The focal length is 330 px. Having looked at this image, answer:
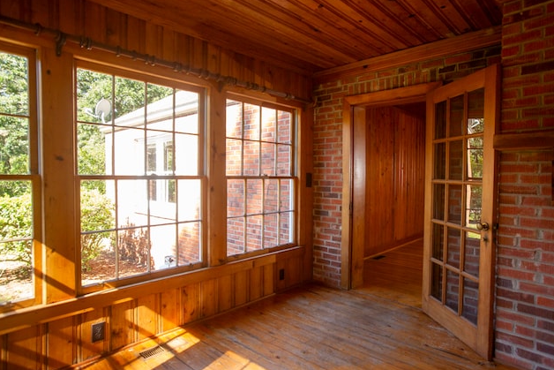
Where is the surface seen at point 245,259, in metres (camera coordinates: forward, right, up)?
(3.35, -0.32, -0.76)

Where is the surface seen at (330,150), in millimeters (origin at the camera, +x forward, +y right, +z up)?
(3950, 643, 414)

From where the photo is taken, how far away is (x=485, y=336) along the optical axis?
7.84 ft

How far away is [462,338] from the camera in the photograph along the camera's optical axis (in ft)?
8.62

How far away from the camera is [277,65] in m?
3.63

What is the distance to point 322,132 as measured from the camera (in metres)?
4.03

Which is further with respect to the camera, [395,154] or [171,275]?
[395,154]

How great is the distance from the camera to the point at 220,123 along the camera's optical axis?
308cm

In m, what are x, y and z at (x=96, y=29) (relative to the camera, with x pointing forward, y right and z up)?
(2.31, -1.26, 1.09)

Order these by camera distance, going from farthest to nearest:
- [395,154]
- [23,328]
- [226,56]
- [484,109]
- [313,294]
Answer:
[395,154] → [313,294] → [226,56] → [484,109] → [23,328]

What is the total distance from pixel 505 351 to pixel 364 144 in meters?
2.37

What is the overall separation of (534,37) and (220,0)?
218cm

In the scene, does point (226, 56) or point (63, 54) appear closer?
point (63, 54)

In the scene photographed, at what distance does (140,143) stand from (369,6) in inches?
81.2

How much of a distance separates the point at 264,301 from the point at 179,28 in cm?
273

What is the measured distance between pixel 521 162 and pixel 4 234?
136 inches

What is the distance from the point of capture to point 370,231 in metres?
5.52

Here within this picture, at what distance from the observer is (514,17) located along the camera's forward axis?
230 cm

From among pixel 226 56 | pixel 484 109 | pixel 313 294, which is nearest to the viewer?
pixel 484 109

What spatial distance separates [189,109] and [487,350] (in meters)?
3.05

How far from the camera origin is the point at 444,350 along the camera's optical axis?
99.5 inches

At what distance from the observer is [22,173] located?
2.09m

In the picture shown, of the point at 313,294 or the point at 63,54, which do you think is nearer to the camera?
the point at 63,54
